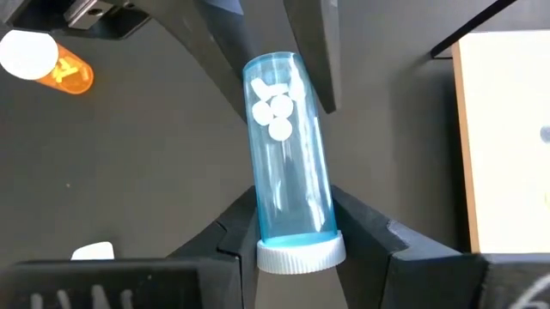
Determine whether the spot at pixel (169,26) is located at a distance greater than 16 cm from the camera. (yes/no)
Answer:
No.
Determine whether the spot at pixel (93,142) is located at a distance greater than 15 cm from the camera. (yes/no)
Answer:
Yes.
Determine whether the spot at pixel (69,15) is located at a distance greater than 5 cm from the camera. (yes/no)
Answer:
Yes.
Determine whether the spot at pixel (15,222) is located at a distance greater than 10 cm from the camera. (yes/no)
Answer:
Yes.
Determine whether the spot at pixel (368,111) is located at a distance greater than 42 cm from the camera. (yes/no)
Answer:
No.
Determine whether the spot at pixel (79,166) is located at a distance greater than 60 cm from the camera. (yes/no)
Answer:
No.
